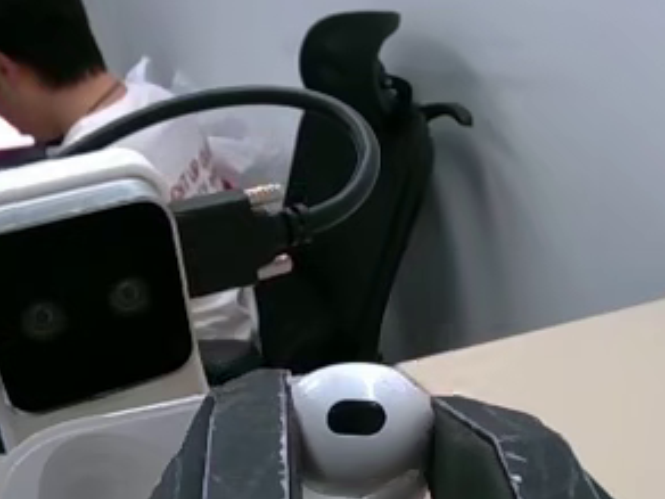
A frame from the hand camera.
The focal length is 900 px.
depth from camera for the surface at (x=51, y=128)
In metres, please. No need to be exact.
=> Approximately 1.19 metres.
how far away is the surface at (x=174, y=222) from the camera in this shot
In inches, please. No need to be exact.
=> Depth: 7 inches.
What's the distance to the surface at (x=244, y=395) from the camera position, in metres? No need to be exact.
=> 0.09 metres from the camera.
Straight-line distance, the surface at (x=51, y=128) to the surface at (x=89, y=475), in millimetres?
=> Estimated: 1106 millimetres.
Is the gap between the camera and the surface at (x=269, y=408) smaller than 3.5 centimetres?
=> No
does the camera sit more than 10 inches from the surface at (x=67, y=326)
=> No
